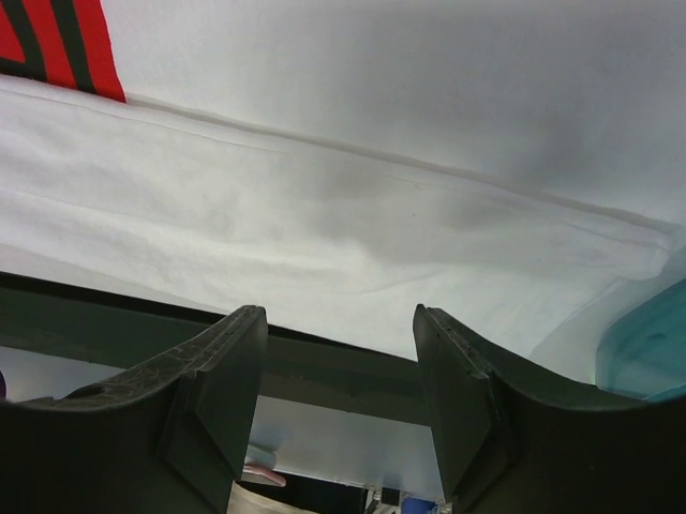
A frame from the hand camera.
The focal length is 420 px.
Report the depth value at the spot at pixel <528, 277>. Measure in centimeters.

Looks like 19.5 cm.

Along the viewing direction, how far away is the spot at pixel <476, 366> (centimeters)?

8.6 cm, roughly.

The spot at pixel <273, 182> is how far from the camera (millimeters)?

176 mm, roughly.

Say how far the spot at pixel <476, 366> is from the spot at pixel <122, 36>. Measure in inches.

Just about 5.7 in.

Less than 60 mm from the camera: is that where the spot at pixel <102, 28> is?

no

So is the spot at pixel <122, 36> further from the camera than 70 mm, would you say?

yes

